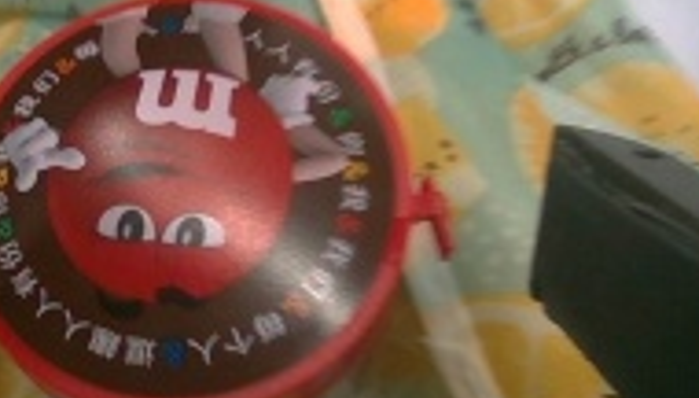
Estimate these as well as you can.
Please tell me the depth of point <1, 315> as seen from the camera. 9.9 centimetres.
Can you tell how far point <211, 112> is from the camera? 11.1 centimetres.
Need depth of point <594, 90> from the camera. 16.8 centimetres.
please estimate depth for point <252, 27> 11.9 centimetres.
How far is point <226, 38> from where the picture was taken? 11.7 centimetres.
